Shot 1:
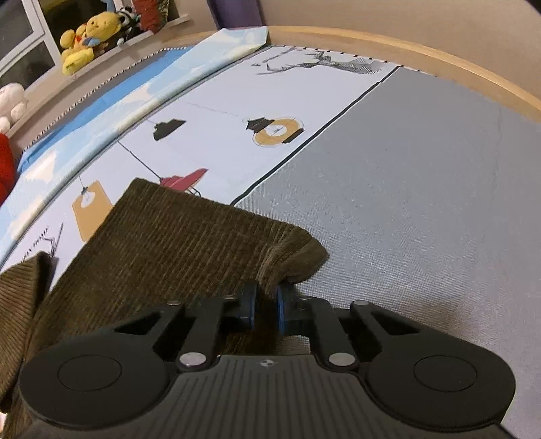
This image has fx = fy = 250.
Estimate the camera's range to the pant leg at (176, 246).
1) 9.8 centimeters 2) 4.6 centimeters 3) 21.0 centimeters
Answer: 3)
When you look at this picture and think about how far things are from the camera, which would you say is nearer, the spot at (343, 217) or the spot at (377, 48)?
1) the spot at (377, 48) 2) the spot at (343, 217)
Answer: 2)
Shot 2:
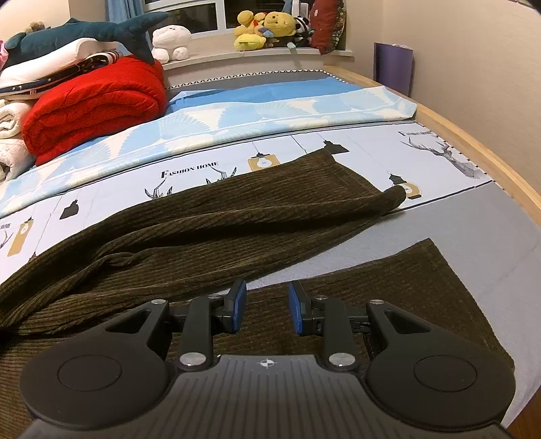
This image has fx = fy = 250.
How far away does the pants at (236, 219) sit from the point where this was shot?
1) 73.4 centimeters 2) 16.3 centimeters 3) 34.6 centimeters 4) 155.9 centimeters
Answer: 3)
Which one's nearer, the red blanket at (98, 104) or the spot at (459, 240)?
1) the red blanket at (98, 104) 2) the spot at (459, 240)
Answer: 2)
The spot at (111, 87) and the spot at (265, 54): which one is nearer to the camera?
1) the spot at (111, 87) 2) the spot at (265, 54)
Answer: 1)
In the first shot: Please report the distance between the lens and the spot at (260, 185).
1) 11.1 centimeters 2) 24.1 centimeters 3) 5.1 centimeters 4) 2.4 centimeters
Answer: 2)
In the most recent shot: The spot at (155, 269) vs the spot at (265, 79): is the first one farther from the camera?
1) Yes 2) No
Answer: 2)
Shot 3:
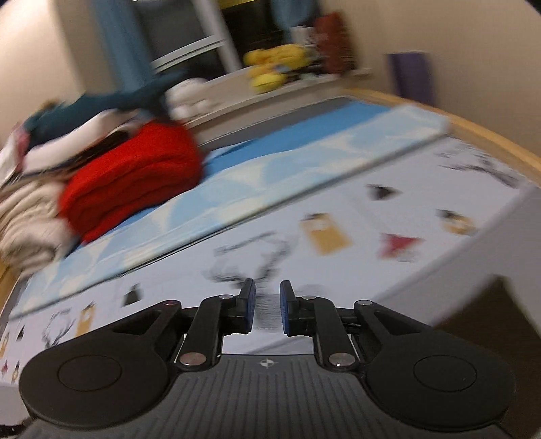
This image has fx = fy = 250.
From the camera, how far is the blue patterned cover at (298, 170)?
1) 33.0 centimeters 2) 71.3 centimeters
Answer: 2)
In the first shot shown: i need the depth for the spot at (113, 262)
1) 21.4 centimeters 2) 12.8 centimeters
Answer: 1)
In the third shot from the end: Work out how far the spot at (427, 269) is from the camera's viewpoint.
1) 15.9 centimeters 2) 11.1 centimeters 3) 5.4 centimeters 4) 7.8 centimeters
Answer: 1)
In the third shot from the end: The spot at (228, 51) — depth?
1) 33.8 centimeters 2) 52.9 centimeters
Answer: 2)
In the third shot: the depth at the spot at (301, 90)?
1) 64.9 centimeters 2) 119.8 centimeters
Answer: 2)
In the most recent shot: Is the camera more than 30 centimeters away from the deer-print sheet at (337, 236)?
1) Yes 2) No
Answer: 1)
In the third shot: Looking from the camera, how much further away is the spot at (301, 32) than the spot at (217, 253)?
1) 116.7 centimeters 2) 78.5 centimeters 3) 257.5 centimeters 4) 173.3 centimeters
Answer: 2)
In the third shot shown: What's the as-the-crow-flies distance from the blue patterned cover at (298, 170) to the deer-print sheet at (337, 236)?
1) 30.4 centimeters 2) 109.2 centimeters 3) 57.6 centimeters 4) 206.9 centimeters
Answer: 1)
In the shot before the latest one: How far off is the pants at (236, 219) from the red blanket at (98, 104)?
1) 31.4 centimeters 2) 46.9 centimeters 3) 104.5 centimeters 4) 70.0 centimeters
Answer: 4)
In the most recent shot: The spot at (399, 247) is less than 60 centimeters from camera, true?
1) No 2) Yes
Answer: 2)
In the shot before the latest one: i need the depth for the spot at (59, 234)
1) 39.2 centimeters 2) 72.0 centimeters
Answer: 1)
